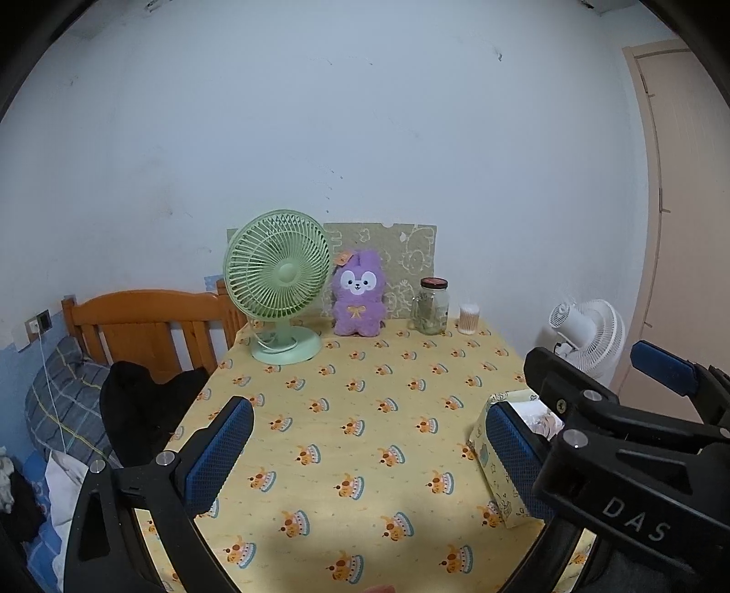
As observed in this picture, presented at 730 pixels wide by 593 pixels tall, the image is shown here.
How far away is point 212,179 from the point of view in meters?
0.631

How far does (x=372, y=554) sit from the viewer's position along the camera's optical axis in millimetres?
219

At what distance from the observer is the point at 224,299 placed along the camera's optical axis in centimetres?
73.2

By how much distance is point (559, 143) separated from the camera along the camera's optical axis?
637mm

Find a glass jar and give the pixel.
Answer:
(431,305)

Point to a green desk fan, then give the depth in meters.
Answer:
(278, 284), 0.481 meters

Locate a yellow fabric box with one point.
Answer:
[494, 461]

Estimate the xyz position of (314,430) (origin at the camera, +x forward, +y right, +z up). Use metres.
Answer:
(0.406, -0.083, -0.172)

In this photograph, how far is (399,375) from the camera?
1.807 feet

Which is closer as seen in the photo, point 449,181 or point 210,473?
point 210,473

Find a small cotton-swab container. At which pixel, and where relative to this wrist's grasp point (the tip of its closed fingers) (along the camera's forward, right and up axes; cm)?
(468, 318), offset (59.0, 26.9, 3.7)

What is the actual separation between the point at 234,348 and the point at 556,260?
1024 millimetres

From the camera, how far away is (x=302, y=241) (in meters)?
0.489

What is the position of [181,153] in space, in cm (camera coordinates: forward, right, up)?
(58.3, -55.0, 48.6)

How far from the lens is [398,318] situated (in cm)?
83.2

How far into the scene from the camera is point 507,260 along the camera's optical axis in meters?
0.785

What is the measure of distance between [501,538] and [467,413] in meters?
0.239

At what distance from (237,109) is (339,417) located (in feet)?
2.686

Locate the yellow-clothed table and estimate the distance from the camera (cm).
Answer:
(365, 410), 45.3 cm

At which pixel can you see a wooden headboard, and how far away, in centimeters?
[146,319], 72.9 centimeters

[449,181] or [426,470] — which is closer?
[426,470]

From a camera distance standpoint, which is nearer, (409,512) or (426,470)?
(409,512)

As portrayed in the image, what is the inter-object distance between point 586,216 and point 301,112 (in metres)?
0.993
